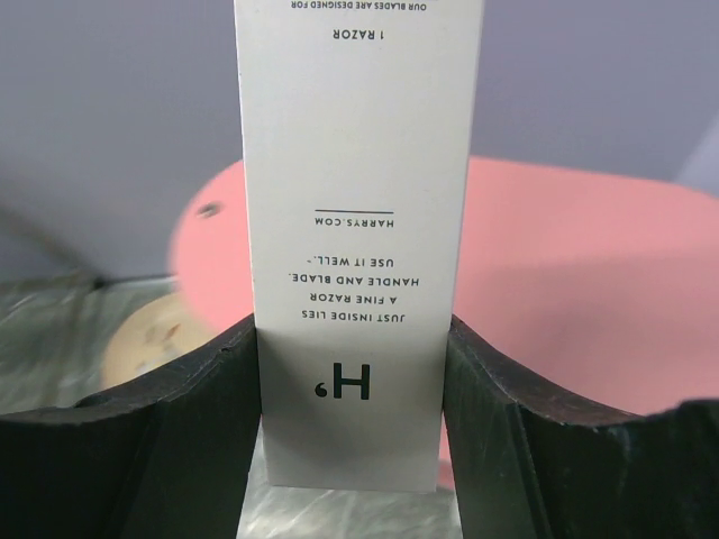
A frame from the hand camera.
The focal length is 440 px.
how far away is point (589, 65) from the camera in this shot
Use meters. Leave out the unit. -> 0.424
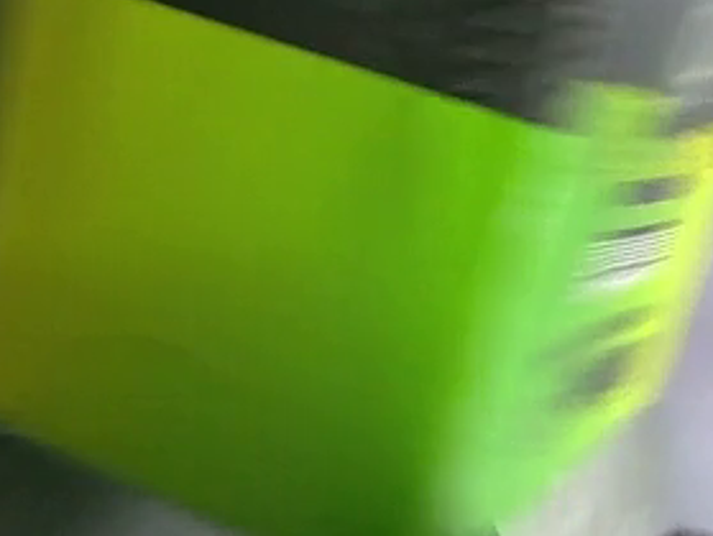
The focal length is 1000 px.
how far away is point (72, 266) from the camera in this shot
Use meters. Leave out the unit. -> 0.098
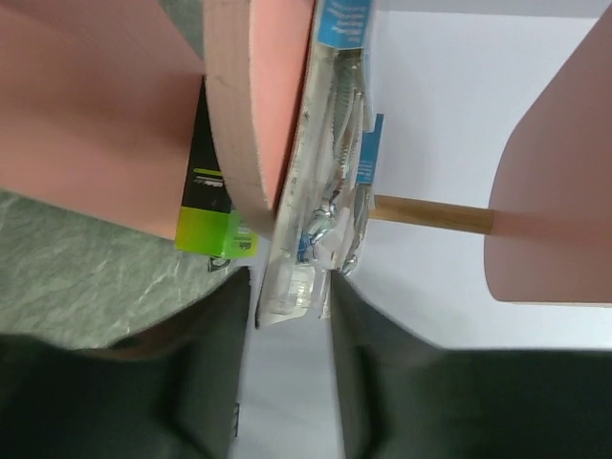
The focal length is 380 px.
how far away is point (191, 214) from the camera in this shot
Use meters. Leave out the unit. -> 0.374
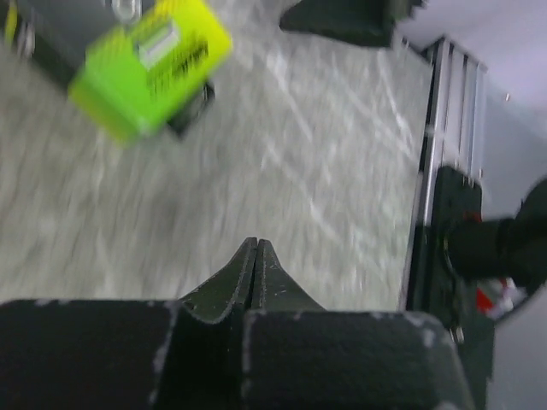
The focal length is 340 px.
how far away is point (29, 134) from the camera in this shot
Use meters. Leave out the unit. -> 0.211
